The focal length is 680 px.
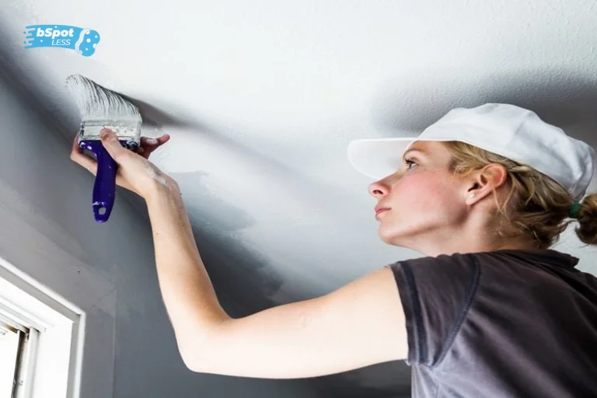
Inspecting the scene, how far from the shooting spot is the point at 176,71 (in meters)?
1.16

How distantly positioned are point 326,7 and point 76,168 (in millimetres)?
616

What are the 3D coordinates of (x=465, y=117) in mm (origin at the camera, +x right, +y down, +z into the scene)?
(275, -134, 1115)

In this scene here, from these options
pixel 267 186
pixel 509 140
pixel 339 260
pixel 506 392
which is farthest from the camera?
pixel 339 260

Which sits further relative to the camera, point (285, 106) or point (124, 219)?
point (124, 219)

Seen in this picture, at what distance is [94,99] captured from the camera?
1.18 meters

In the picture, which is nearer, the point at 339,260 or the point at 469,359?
the point at 469,359

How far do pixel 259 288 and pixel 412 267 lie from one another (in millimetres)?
1113

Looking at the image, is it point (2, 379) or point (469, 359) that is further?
point (2, 379)

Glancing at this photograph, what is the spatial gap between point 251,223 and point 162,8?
66cm

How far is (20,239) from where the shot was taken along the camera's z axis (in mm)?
1115

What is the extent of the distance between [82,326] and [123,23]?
0.55 metres

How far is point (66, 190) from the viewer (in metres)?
1.29

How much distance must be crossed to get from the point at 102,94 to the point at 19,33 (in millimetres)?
166

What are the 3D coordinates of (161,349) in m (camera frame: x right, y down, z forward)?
(-0.31, 0.34, 1.54)

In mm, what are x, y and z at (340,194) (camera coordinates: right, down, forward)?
(94, -9, 1498)

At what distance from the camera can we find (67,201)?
129 centimetres

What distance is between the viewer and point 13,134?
117cm

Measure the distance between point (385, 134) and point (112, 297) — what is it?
635mm

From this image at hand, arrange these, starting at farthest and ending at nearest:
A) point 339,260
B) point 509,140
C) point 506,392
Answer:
point 339,260 → point 509,140 → point 506,392

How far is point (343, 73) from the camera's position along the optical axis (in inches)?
46.1

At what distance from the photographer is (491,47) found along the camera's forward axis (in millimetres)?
1110

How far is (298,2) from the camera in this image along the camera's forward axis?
1.03m
